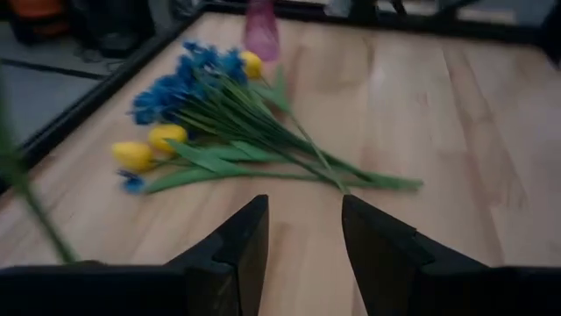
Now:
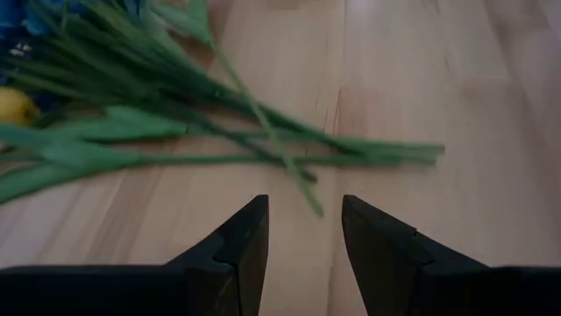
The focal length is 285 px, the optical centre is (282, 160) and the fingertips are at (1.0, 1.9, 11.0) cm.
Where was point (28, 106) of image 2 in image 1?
[185, 136]
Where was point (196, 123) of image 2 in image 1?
[282, 155]
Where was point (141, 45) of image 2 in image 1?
[253, 109]
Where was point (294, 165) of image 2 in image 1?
[342, 185]
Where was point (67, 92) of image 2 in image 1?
[210, 130]
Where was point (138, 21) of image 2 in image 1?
[249, 95]
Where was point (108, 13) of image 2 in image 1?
[236, 91]
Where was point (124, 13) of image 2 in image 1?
[243, 91]
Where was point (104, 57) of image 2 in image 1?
[233, 114]
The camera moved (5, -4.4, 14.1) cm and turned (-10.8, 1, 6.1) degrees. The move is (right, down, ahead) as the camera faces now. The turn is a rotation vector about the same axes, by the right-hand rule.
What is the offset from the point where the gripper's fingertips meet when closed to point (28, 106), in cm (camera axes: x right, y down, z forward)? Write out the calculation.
Same point in image 1: (185, 136)
Lens distortion: small
Corrected for the turn = (185, 136) rotated by (10.8, -1, -6.1) degrees = (171, 91)
Shift in x = 171 − 28 = 143 px
Pixels from centre = 171 − 282 = -111 px
Depth = (focal length × move right − pixels from centre × move ahead) / shift = (285 × 5 − (-111) × 14.1) / 143 = (1425 − (-1565.1)) / 143 = 2990.1 / 143 = 20.9 cm
Right of the camera ≈ -18.9 cm
Down from the camera ≈ -4.0 cm
From the fingertips = (right, down, depth) − fingertips = (-18.9, -4.0, 20.9) − (1.0, 1.9, 11.0) = (-19.9, -5.9, 9.9) cm
Would closing now pinch that exact spot? no
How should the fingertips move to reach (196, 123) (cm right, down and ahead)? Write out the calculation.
Same point in image 1: (282, 155)
Lens distortion: small
Corrected for the turn = (282, 155) rotated by (10.8, -1, -6.1) degrees = (274, 101)
Shift in x = 274 − 196 = 78 px
Pixels from centre = 274 − 282 = -8 px
Depth = (focal length × move right − pixels from centre × move ahead) / shift = (285 × 5 − (-8) × 14.1) / 78 = (1425 − (-112.8)) / 78 = 1537.8 / 78 = 19.7 cm
Right of the camera = (x − centre x) × depth / focal length = (196 − 282) × 19.7 / 285 = -5.9 cm
Down from the camera = (y − centre y) × depth / focal length = (123 − 160) × 19.7 / 285 = -2.6 cm
From the fingertips = (right, down, depth) − fingertips = (-5.9, -2.6, 19.7) − (1.0, 1.9, 11.0) = (-6.9, -4.5, 8.7) cm
Would closing now pinch that exact spot? no
